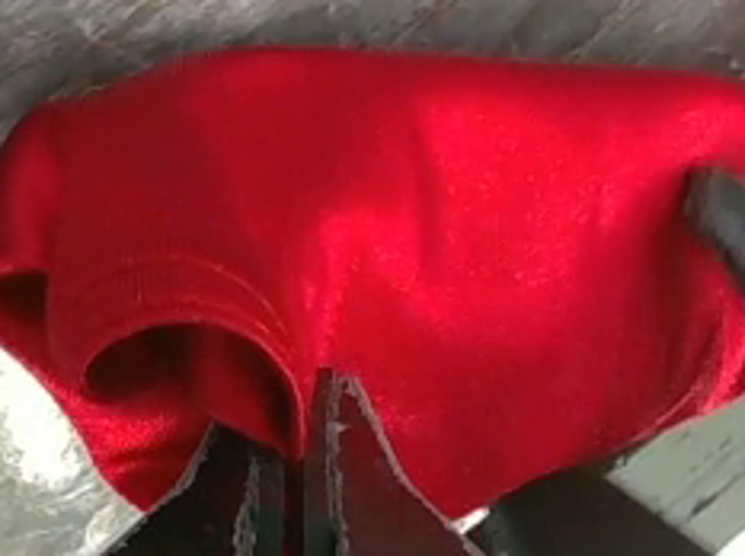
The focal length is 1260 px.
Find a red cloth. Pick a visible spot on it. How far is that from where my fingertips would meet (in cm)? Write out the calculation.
Where the fingertips would meet: at (298, 398), depth ≈ 14.9 cm
Red cloth: at (219, 228), depth ≈ 13.3 cm
Forward = object depth - fingertip depth = 13.3 - 14.9 = -1.6 cm
Right of the fingertips ≈ -0.8 cm
Down from the fingertips ≈ -2.0 cm
Distance = √(forward² + right² + down²) = √((-1.6)² + (-0.8)² + (-2.0)²) = 2.7 cm
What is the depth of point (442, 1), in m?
0.179
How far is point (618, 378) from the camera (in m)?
0.193
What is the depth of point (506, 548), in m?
0.215
